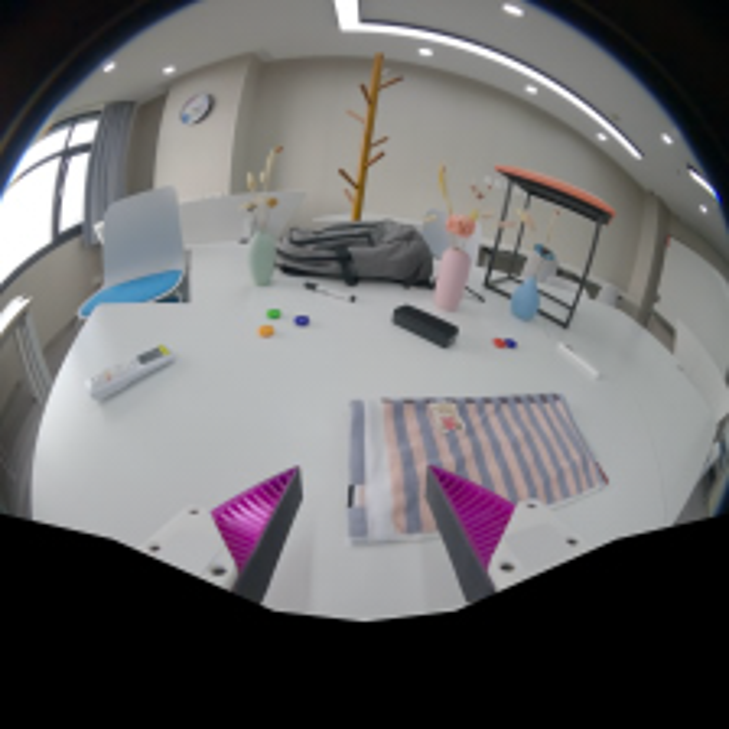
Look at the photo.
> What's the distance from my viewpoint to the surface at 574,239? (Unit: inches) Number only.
101.0
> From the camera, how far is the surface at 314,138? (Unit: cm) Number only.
204.4
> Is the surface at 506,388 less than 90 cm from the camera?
yes
